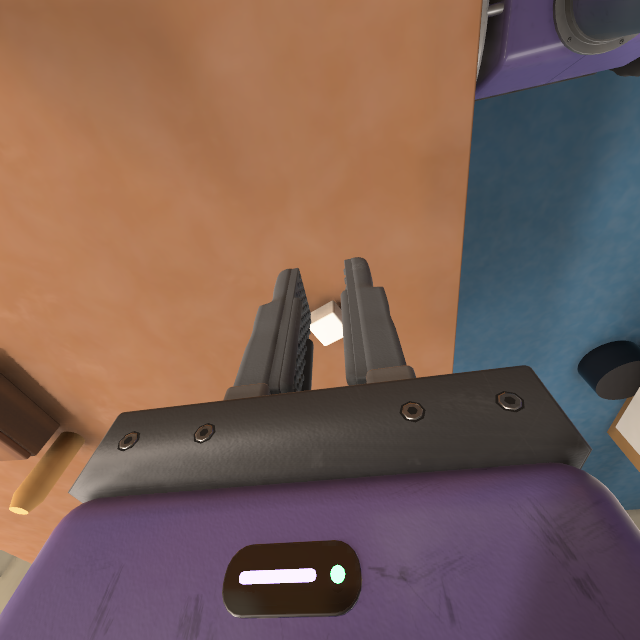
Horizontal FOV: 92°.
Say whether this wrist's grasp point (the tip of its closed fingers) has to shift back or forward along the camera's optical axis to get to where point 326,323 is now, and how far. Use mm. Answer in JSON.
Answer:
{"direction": "forward", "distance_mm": 128}

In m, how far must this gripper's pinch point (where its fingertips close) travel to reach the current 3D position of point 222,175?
0.141

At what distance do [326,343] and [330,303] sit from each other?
39 millimetres

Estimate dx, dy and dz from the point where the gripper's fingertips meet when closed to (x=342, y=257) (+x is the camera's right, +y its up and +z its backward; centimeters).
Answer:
(1.6, 3.8, -11.3)

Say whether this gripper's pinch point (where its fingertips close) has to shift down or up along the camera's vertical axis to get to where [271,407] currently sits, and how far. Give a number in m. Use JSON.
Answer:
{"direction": "down", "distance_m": 0.035}

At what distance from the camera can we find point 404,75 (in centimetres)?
19.2

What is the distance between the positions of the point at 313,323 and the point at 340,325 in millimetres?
25

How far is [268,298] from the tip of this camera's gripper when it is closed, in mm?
149

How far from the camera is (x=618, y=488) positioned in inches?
87.32

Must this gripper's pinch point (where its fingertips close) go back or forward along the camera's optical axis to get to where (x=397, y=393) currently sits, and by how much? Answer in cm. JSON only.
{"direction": "back", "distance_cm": 8.9}

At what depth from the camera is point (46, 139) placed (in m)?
0.217

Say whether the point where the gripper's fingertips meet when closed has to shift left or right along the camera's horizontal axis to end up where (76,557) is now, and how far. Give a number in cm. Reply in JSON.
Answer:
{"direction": "left", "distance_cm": 4.2}

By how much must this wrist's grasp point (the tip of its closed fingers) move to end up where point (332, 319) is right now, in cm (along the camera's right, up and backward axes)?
(0.8, -1.5, -12.5)

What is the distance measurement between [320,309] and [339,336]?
0.102ft

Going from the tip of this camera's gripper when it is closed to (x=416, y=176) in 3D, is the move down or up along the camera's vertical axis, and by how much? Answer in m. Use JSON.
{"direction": "up", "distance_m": 0.090}

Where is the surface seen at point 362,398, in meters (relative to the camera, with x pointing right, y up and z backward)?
(0.009, -0.016, -0.065)

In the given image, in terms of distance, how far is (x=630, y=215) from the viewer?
1085 mm

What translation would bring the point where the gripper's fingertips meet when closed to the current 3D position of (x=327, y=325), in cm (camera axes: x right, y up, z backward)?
(0.4, -2.1, -12.9)

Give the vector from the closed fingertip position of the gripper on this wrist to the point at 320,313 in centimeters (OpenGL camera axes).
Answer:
(-0.3, -1.0, -13.3)

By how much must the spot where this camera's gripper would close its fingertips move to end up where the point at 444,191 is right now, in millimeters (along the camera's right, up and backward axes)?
(90, 81, -79)
